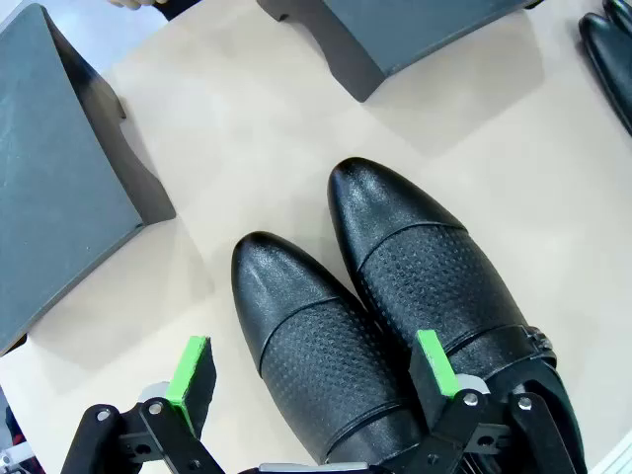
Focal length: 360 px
Find the distance between pixel column 587, row 258 and the camera. I need it in inches.
9.3in
Let me know the depth of pixel column 285, row 107. I need it in inches.
10.8in
Where along the depth axis is pixel column 349, row 283, counting from the camera? I need it in inches.
9.9in
For this image, determine the depth of pixel column 399, row 308. I need it in inches.
7.6in
What's the distance to pixel column 168, row 354 from the camera position? I need it in inches.
10.2in
whats closer to the camera pixel column 174, row 52 or pixel column 614, row 360
pixel column 614, row 360
Judging from the image, how far is pixel column 614, row 360 from pixel column 174, row 52? I need it in inches.
19.6in
